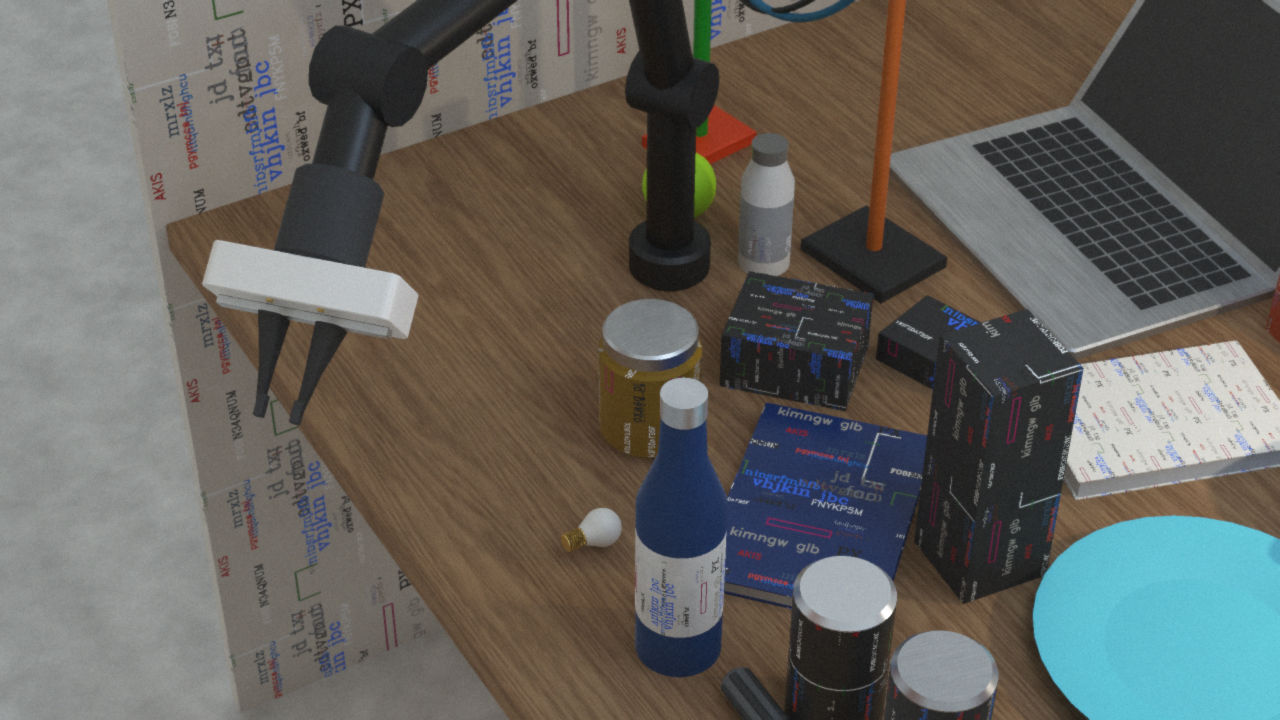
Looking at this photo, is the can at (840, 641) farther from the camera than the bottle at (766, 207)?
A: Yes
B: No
B
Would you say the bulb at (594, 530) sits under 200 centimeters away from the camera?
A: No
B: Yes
B
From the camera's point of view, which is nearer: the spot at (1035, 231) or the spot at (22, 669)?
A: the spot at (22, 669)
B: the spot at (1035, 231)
B
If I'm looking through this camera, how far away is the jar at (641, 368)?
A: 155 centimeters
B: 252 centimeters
A
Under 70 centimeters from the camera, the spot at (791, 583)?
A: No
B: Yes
A
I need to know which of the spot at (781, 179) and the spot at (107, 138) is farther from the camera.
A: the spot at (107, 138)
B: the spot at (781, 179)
A
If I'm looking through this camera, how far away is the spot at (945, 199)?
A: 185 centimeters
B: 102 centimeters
A
